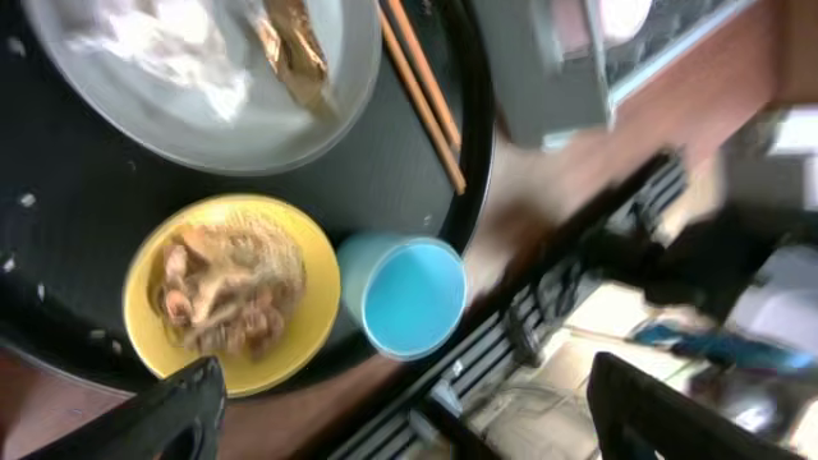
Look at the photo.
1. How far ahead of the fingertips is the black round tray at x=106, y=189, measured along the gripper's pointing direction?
About 0.153m.
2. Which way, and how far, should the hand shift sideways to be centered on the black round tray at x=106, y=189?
0.176m to the left.
